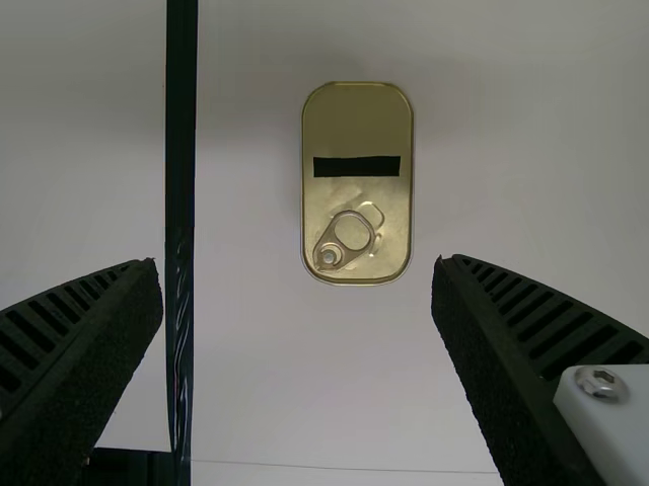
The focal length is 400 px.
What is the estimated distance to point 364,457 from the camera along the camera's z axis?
264 millimetres

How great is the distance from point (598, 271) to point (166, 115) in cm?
28.7

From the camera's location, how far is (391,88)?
7.62 inches

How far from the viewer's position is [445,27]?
0.772 feet

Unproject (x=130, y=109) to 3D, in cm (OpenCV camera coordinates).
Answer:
(-11.8, -8.1, 24.0)

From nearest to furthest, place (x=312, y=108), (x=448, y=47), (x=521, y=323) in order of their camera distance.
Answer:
1. (x=521, y=323)
2. (x=312, y=108)
3. (x=448, y=47)

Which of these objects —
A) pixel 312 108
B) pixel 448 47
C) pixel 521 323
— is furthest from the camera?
pixel 448 47

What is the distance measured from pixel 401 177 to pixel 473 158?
0.071 m

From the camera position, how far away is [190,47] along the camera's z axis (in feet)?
0.776

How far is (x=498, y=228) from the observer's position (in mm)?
248

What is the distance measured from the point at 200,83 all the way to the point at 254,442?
0.761 ft

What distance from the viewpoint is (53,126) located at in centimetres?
24.1

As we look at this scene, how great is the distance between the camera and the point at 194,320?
25.4 centimetres

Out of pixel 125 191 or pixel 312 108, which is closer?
pixel 312 108

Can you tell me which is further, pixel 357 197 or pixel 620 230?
pixel 620 230

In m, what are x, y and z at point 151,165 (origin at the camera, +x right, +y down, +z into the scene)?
(-0.107, -0.047, 0.244)

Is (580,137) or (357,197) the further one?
(580,137)

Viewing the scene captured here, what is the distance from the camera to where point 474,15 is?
23.5 centimetres

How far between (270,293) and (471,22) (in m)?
0.204

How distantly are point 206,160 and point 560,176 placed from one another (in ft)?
0.717

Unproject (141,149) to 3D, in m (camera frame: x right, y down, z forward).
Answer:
(-0.113, -0.057, 0.243)

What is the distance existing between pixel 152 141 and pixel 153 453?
8.03 inches

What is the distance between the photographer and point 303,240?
203 mm
